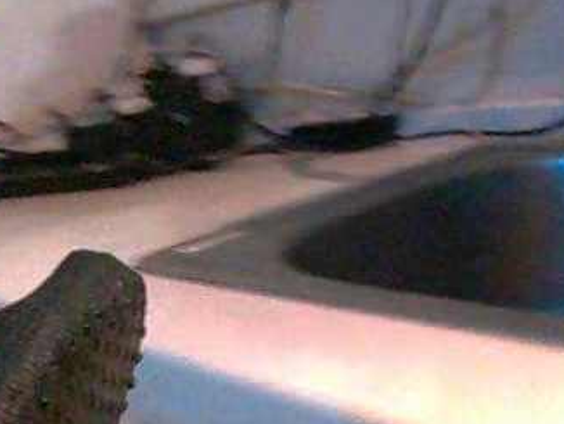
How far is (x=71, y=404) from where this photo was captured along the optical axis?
75mm

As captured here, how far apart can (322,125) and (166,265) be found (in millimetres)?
444

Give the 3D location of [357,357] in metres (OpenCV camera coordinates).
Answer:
(0.026, 0.049, 0.230)

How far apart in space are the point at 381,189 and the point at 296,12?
0.414 meters

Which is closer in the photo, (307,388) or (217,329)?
(307,388)

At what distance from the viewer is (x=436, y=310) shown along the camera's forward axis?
25.3 centimetres

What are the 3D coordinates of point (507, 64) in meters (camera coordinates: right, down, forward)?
(0.229, -0.149, 0.689)

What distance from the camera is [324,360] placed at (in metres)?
0.232

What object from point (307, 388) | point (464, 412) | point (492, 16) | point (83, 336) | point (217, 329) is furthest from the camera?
point (492, 16)

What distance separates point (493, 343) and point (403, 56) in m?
0.594

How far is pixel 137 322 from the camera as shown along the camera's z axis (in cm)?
9.7

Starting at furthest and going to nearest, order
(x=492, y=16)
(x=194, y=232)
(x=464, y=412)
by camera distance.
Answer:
1. (x=492, y=16)
2. (x=194, y=232)
3. (x=464, y=412)

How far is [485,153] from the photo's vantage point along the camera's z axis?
2.020 feet

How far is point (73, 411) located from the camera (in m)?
0.075

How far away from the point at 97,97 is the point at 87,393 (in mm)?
915

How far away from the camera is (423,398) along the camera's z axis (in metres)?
0.194

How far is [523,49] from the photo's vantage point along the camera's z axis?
0.672 m

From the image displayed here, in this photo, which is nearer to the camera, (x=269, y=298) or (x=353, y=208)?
(x=269, y=298)

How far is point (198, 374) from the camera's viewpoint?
0.247 metres

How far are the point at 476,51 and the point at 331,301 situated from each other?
50.6 centimetres

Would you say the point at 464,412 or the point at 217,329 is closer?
the point at 464,412

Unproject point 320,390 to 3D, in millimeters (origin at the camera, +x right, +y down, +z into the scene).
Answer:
(12, 55, 211)

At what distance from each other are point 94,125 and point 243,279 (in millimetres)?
495
